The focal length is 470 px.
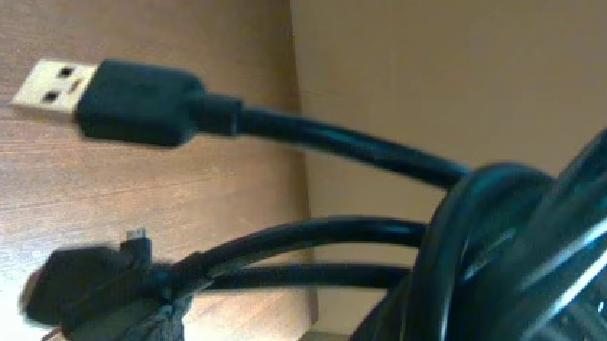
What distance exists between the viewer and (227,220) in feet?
2.15

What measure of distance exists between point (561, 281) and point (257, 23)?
732 millimetres

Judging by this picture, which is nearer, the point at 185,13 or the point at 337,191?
the point at 185,13

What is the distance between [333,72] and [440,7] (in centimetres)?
21.6

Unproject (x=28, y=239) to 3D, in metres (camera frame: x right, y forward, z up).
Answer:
(-0.228, 0.401, -0.057)

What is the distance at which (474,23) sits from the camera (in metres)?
0.75

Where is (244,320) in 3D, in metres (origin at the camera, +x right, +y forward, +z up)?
(-0.083, 0.680, -0.214)

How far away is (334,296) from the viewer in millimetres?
894

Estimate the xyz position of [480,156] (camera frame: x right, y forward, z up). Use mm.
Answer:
(294, 764, 23)

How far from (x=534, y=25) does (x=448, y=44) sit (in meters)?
0.13

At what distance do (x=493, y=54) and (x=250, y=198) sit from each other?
1.488ft

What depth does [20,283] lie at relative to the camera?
1.295 feet

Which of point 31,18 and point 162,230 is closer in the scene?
point 31,18

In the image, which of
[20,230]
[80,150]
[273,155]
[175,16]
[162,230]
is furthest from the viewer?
[273,155]

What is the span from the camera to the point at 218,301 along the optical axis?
63.1cm

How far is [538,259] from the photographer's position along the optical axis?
3.51 inches

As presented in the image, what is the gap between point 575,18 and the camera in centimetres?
69.4

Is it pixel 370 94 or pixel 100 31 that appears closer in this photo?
pixel 100 31

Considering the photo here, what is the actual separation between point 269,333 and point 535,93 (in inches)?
22.27

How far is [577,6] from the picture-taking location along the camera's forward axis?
2.271 ft

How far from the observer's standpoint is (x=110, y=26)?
1.612 ft

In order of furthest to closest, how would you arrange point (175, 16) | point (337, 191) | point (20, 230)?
1. point (337, 191)
2. point (175, 16)
3. point (20, 230)

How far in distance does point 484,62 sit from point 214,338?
23.09 inches
